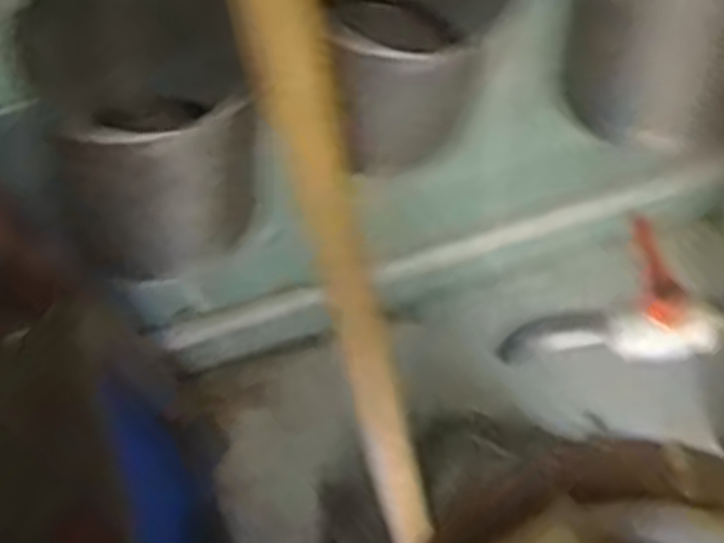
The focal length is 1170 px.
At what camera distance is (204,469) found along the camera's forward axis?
102.4cm

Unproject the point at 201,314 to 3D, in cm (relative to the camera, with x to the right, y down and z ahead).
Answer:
(-14.6, 3.8, 109.3)

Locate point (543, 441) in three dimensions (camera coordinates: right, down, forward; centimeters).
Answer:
(18.8, 17.3, 120.5)

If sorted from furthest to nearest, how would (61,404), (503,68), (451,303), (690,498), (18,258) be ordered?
1. (451,303)
2. (503,68)
3. (61,404)
4. (18,258)
5. (690,498)

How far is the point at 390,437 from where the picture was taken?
0.826 m

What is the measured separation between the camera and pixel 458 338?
1188mm

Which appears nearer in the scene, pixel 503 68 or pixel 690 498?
pixel 690 498

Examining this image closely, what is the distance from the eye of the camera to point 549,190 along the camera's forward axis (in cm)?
109.8

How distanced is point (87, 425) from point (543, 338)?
371mm

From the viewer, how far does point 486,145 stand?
1.055m

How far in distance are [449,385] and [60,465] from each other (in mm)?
551

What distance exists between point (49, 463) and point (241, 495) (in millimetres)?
506

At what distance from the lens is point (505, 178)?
1076 mm

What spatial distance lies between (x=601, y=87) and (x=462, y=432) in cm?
53.0

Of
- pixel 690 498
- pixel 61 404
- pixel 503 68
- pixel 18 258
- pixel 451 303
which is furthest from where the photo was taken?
pixel 451 303

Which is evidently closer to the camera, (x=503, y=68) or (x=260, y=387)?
(x=503, y=68)

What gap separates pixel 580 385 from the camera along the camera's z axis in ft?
3.857

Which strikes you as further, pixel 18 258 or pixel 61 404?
pixel 61 404

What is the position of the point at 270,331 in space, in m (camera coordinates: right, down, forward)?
(-0.087, 0.057, 1.152)

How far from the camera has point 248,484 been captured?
3.914 ft

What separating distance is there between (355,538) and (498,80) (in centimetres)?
48.1

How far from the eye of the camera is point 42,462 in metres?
0.705
